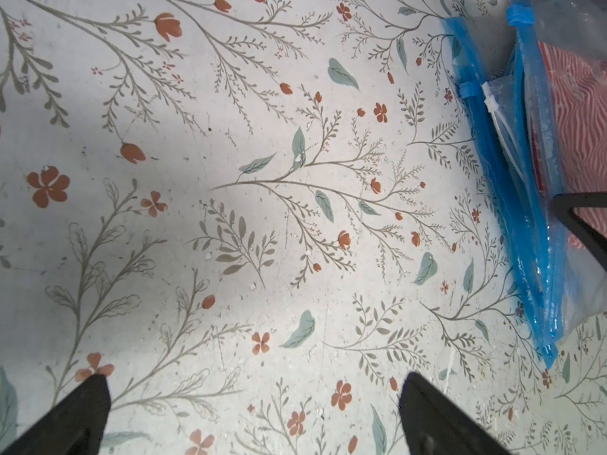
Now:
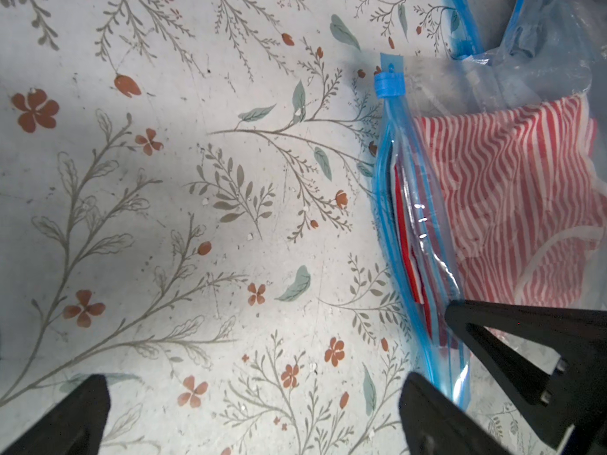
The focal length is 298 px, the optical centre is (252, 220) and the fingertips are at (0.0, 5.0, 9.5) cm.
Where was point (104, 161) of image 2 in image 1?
[112, 227]
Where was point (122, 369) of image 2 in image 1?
[131, 428]
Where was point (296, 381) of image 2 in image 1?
[303, 428]
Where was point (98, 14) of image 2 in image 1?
[104, 89]
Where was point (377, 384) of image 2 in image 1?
[386, 425]
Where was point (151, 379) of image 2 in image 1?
[159, 435]
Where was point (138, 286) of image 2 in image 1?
[145, 345]
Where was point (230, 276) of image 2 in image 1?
[234, 327]
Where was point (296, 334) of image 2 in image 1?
[302, 380]
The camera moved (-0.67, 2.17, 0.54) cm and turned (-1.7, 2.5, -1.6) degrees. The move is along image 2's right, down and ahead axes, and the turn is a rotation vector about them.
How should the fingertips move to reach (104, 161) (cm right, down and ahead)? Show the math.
Same point in image 1: (112, 227)
Lens distortion: small
Without the rotation = (112, 227) rotated by (1.7, -2.5, 1.6) degrees = (96, 214)
Parallax in y = 214 - 161 = 53 px
Pixels from centre = 214 - 220 = -6 px
Depth = (focal length * move down - pixels from centre * move ahead) / parallax = (298 * 2.17 - (-6) * 0.54) / 53 = (646.66 - (-3.24)) / 53 = 649.9 / 53 = 12.3 cm
Right of the camera = (x - centre x) * depth / focal length = (104 - 252) * 12.3 / 298 = -6.1 cm
Down from the camera = (y - centre y) * depth / focal length = (161 - 220) * 12.3 / 298 = -2.4 cm
Offset = (right, down, depth) - fingertips = (-6.1, -2.4, 12.3) - (0.0, 5.0, 9.5) = (-6.1, -7.4, 2.8) cm
Between the fingers? no
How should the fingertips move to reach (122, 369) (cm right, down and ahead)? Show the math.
Same point in image 1: (131, 428)
Lens distortion: small, but non-square pixels can throw off triangulation
Estimated depth ~ 12.9 cm
Right of the camera ~ -5.6 cm
Down from the camera ~ 6.1 cm
Offset = (right, down, depth) - fingertips = (-5.6, 6.1, 12.9) - (0.0, 5.0, 9.5) = (-5.6, 1.1, 3.4) cm
Between the fingers? no
